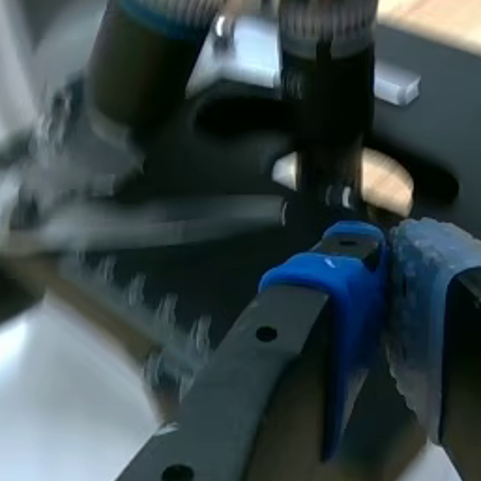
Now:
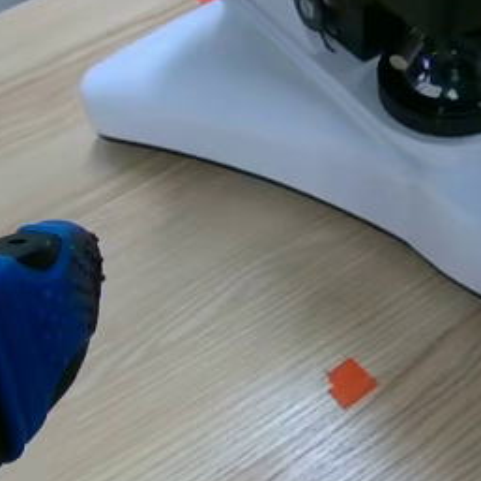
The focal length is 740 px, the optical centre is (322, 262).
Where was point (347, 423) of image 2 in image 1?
out of view
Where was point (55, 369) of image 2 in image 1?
on the gripper
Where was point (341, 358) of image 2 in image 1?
out of view
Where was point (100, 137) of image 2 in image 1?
out of view
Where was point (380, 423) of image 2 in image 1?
out of view
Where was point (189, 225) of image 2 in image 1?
out of view
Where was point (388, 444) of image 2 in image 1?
out of view
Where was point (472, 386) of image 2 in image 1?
out of view
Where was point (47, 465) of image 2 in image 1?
out of view
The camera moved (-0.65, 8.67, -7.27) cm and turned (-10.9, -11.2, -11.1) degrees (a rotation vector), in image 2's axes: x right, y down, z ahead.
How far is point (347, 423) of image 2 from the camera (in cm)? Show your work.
Same point in image 1: out of view, so can't triangulate
Depth by eye ≈ 32.3 cm
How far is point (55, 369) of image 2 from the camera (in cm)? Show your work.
Same point in image 1: it moves with the camera, so can't triangulate
Depth by eye ≈ 10.5 cm
